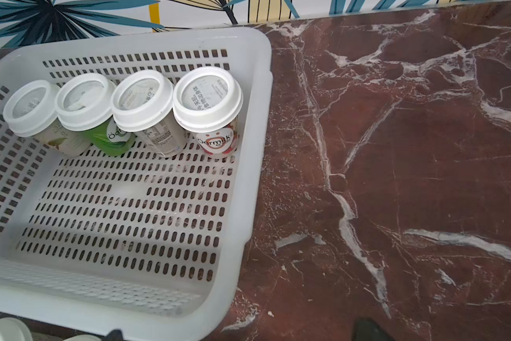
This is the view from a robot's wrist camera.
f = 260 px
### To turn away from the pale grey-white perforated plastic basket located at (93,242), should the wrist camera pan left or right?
right

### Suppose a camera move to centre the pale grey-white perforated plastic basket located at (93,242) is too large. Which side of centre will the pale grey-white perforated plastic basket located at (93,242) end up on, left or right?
right

